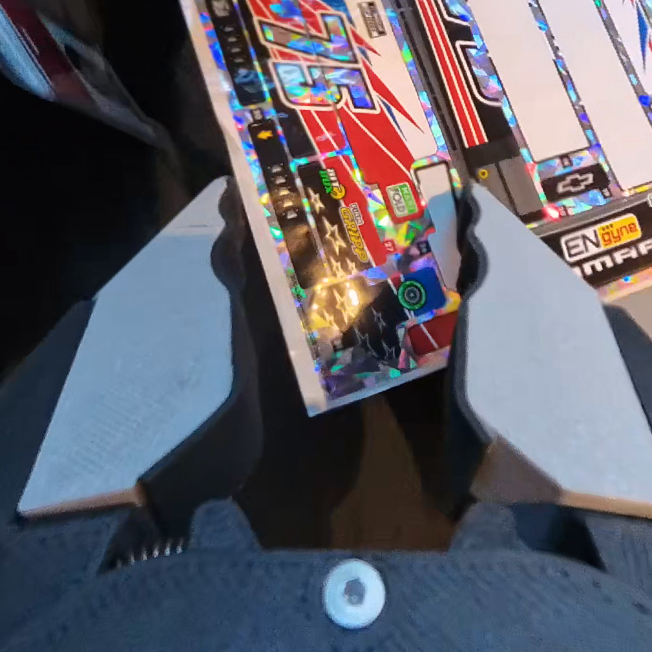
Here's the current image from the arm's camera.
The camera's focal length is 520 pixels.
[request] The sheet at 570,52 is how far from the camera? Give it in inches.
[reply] 6.1 inches
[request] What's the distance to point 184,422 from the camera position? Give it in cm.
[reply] 7.4 centimetres
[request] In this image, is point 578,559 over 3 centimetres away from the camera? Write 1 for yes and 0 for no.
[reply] 1
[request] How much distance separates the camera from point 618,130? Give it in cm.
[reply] 15.5 centimetres
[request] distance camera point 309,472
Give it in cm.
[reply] 13.8 centimetres
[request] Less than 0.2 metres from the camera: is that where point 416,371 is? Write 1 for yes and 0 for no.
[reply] 1
